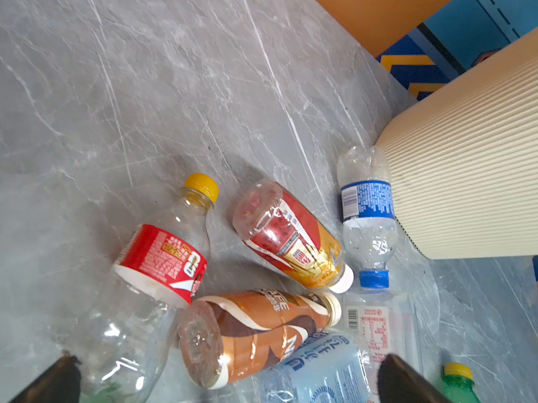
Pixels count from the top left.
1. Measuring how far the green-labelled bottle @ (459, 392) is from the Wahaha bottle @ (121, 336), with the tape's end hooked on the Wahaha bottle @ (121, 336), which way does the tape run across the photo: right or left?
right
2. Tapping the Wahaha bottle @ (121, 336) on its right side as the camera sees it: will that move the Wahaha bottle @ (121, 336) away from the green-labelled bottle @ (459, 392)?
yes
3. First claim: the Wahaha bottle @ (121, 336) is closer to the camera than the green-labelled bottle @ (459, 392). Second claim: the green-labelled bottle @ (459, 392) is closer to the camera than the Wahaha bottle @ (121, 336). Which should be accepted, the second claim or the first claim?
the first claim
4. If this photo were converted to a disparity image with closer points shown lighter, which would be lighter, the green-labelled bottle @ (459, 392) or the Wahaha bottle @ (121, 336)?
the Wahaha bottle
